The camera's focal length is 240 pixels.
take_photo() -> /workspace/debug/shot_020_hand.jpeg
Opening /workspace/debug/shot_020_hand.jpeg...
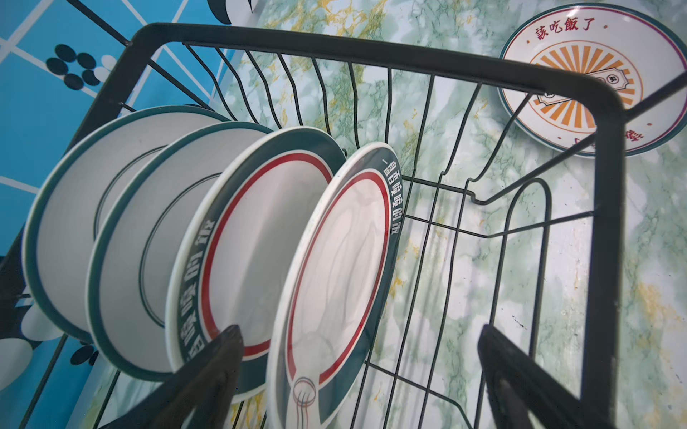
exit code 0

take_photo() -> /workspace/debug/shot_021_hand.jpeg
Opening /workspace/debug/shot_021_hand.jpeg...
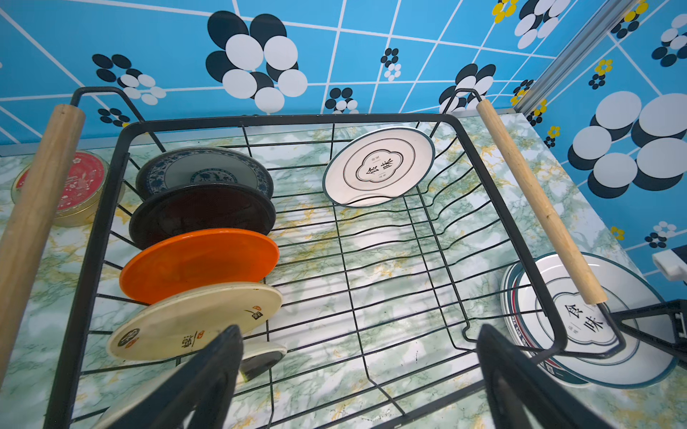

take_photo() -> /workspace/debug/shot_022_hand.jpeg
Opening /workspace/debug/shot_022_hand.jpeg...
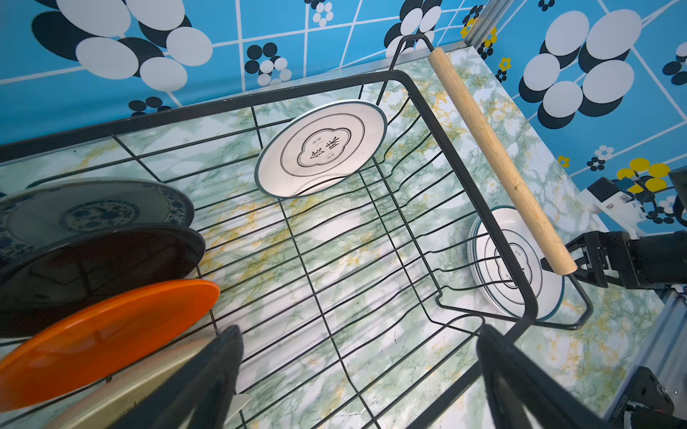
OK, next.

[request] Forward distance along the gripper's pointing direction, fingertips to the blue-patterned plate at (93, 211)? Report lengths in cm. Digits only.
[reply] 13.4
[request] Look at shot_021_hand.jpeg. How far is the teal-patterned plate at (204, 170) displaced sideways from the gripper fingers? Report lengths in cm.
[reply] left by 19.2
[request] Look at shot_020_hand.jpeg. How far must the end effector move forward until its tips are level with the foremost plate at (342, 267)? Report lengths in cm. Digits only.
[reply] 6.7
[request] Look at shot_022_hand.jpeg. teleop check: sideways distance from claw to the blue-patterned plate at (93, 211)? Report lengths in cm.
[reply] left by 24.2
